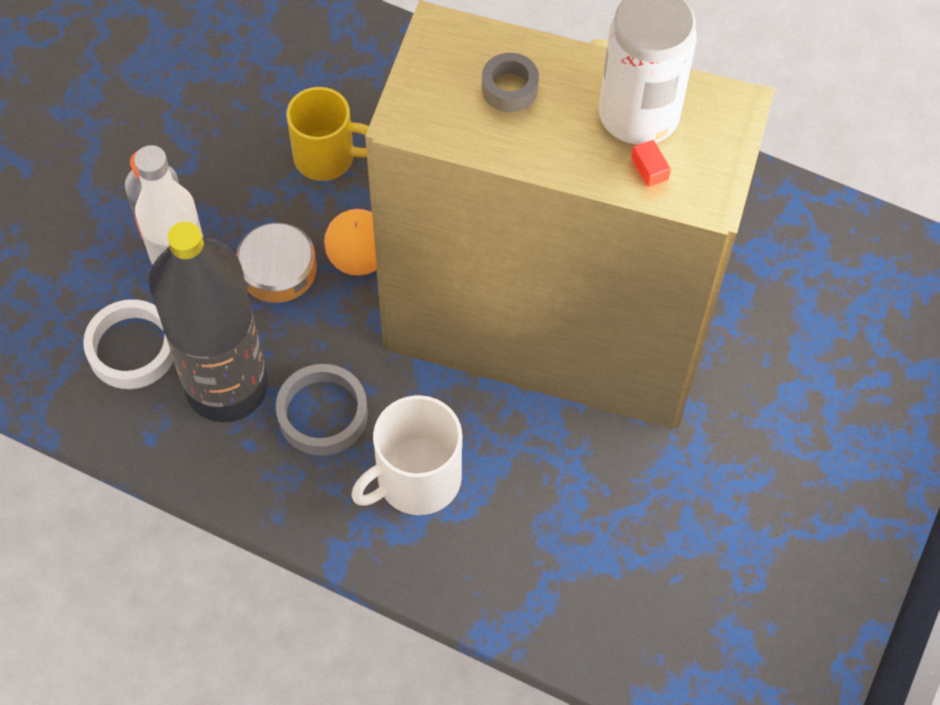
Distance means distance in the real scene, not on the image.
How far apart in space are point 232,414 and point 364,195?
0.31 meters

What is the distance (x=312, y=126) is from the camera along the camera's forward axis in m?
1.91

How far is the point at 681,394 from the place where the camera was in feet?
5.52

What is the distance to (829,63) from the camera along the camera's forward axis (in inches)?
116.10

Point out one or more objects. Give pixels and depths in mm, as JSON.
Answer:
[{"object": "jar", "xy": [646, 69], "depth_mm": 1337}]

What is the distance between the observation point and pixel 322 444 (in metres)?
1.72

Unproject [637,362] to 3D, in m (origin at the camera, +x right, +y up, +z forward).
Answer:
(0.164, -0.010, 1.650)

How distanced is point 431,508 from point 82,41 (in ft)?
2.37

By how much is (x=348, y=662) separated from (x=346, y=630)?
0.156 feet

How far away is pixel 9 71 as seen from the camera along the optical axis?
195.5cm

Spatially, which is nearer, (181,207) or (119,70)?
(181,207)

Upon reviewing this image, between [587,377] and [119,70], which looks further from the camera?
[119,70]

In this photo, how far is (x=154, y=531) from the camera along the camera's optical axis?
2.55 m

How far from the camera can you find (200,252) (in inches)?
59.53

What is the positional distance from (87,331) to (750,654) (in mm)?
763

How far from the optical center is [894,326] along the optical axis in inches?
71.49

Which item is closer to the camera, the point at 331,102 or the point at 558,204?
the point at 558,204

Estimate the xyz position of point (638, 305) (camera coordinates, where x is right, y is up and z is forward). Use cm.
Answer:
(15.5, 4.3, 155.1)
